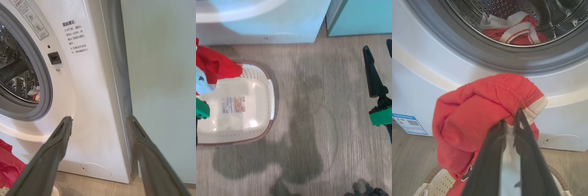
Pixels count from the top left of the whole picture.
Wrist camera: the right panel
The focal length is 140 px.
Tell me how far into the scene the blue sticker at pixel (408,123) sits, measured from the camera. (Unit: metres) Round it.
0.44 m, roughly.
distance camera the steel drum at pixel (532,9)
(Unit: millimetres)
It's 463 mm away.
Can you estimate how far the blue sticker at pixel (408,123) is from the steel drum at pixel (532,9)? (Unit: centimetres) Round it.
It comes to 55 cm.
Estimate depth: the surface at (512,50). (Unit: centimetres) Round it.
Close to 28 cm.
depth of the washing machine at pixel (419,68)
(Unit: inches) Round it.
Around 11 in.
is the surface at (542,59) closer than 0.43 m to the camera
yes
